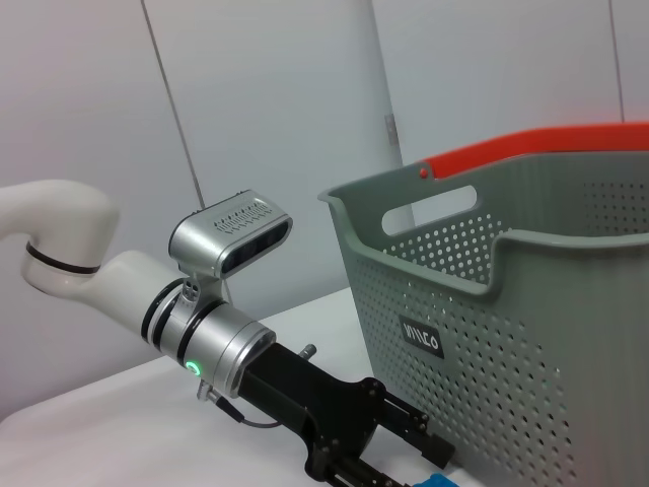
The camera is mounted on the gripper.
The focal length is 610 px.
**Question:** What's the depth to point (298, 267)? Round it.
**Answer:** ~92 centimeters.

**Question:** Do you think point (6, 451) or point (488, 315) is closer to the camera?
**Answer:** Point (488, 315).

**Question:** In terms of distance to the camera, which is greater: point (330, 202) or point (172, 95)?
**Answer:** Point (172, 95).

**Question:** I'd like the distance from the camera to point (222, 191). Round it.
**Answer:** ~86 centimeters.

